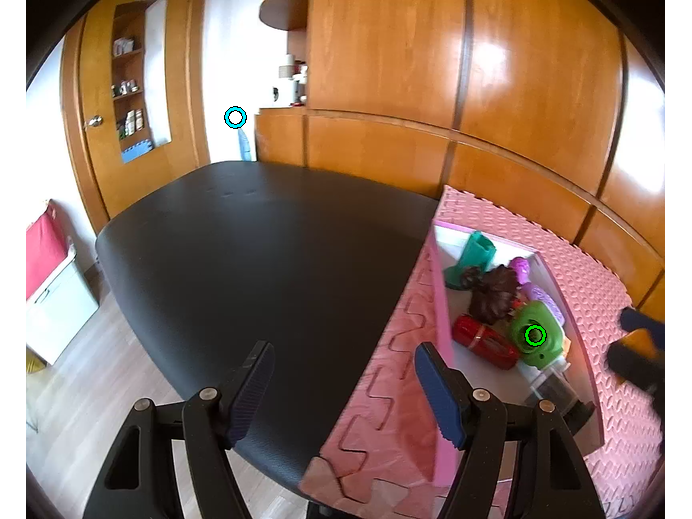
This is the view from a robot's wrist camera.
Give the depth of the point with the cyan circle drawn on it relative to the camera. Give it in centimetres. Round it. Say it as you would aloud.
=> One hundred nineteen centimetres.
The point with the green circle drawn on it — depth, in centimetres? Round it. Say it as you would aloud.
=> Seventeen centimetres.
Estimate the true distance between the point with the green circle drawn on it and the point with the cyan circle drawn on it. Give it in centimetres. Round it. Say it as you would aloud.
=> One hundred seventy centimetres.
